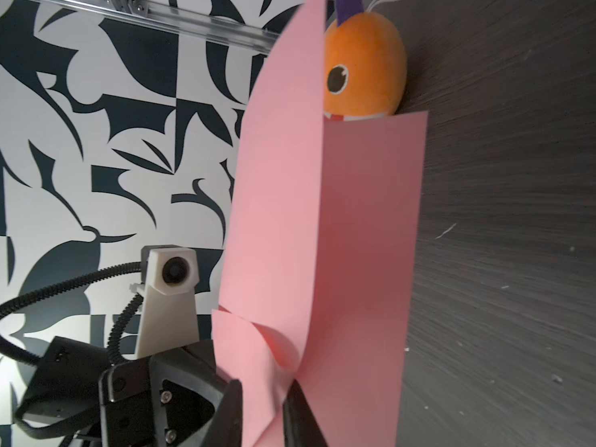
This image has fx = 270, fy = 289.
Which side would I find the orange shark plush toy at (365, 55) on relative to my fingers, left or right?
Right.
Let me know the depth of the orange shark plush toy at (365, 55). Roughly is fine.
Approx. 25 centimeters.
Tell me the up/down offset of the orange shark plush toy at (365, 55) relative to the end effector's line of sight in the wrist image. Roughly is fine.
12 centimeters up.
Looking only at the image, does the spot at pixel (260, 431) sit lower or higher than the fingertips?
Lower.
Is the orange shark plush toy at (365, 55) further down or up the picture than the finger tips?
Up.
